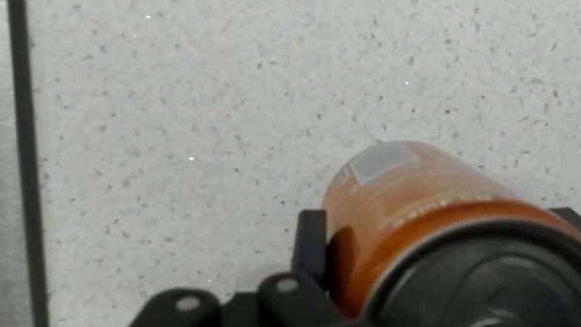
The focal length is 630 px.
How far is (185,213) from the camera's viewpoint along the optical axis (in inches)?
10.99

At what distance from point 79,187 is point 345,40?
130 mm

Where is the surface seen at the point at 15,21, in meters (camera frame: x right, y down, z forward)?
(-0.108, -0.056, 0.255)

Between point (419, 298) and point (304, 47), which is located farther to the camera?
point (304, 47)

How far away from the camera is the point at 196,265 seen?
0.934ft

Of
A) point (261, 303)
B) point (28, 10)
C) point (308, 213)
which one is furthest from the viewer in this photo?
point (28, 10)

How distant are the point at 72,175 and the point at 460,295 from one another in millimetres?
201

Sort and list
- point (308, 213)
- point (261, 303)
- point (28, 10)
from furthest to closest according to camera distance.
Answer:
point (28, 10) → point (308, 213) → point (261, 303)

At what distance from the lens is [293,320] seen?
0.363 feet

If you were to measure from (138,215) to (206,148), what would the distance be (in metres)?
0.04

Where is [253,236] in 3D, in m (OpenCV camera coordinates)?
(-0.016, 0.033, 0.282)

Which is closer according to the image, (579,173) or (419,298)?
(419,298)

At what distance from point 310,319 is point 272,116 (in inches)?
6.52

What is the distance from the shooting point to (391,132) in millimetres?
270

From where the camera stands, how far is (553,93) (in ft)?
0.87

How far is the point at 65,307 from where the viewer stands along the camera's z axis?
0.942 feet

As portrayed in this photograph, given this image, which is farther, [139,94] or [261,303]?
[139,94]

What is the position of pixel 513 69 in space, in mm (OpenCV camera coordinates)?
(95, -40, 263)

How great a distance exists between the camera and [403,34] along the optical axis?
261mm

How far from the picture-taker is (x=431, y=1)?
0.26m

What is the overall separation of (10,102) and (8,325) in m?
0.10

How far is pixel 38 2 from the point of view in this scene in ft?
0.85
